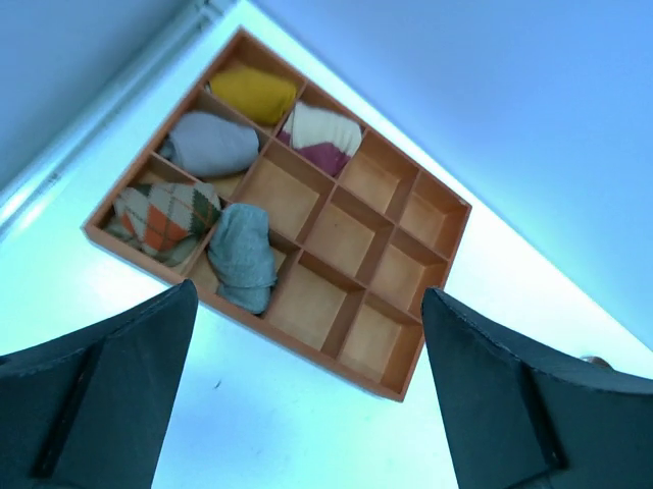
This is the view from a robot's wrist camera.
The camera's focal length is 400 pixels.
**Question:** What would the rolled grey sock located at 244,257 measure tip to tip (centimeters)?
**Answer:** 10.1

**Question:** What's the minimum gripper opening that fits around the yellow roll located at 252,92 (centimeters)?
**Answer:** 5.0

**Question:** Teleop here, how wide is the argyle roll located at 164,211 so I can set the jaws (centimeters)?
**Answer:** 7.6

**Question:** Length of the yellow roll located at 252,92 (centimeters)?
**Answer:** 7.6

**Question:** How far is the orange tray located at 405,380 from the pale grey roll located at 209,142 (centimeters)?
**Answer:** 31.4

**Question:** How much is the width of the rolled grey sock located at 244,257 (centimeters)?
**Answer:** 6.0

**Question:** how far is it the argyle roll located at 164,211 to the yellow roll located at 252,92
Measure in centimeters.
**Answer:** 15.7

